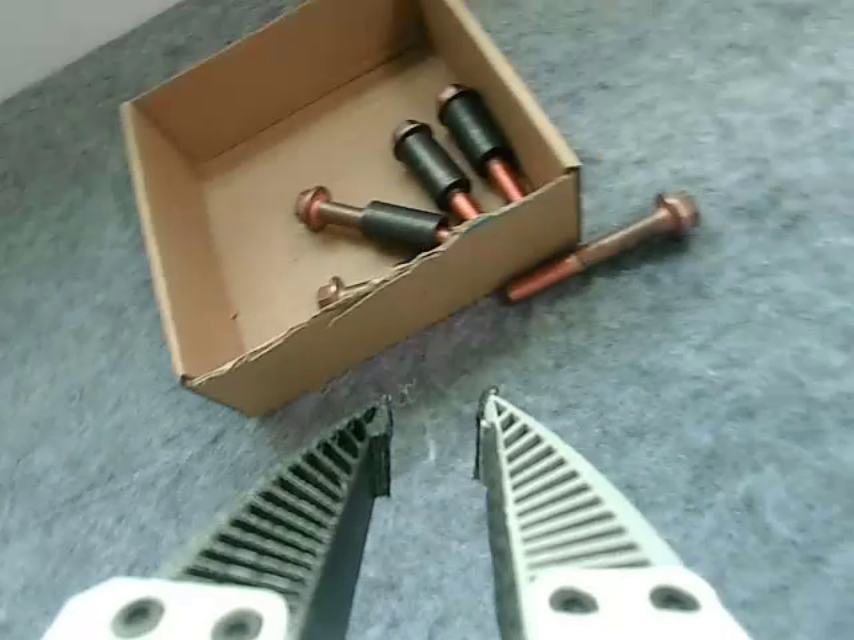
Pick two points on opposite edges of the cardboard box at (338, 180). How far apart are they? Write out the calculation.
Real size ~ 15.4 cm
Edges: (154, 283), (519, 80)
Apparent size = sqrt((519 - 154)**2 + (283 - 80)**2) = 418 px
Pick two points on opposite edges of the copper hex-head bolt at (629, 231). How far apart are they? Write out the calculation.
Real size ~ 6.2 cm
Edges: (534, 270), (696, 204)
Apparent size = sqrt((696 - 534)**2 + (270 - 204)**2) = 175 px
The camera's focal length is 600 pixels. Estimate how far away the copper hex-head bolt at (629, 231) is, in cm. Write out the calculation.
Distance = focal length * real size / apparent size = 600 * 6.2 / 175 = 21.3 cm
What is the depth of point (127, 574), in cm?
24.2
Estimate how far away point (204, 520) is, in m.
0.241
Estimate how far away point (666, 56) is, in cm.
26.5
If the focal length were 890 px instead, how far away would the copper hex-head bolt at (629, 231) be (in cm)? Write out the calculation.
Distance = focal length * real size / apparent size = 890 * 6.2 / 175 = 31.5 cm
